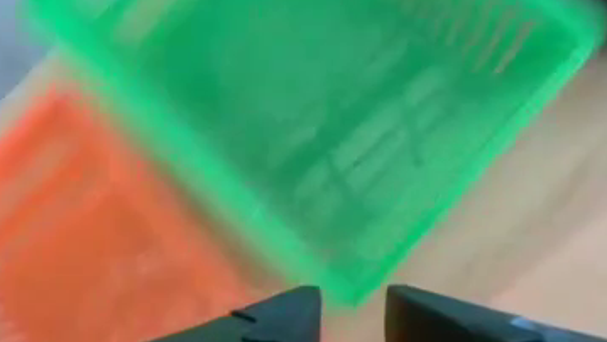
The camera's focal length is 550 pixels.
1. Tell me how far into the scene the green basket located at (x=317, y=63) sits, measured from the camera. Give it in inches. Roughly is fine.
9 inches.
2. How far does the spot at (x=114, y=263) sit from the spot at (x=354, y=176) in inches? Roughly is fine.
4 inches.
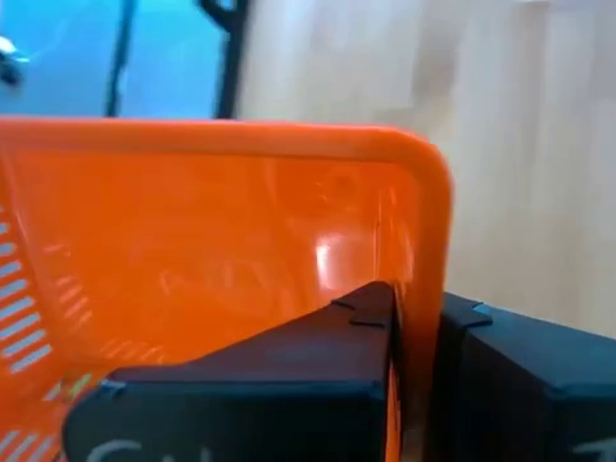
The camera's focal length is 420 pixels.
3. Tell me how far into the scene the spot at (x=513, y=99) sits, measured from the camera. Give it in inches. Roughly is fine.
17 inches.
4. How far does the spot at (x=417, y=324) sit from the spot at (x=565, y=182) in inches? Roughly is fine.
17 inches.
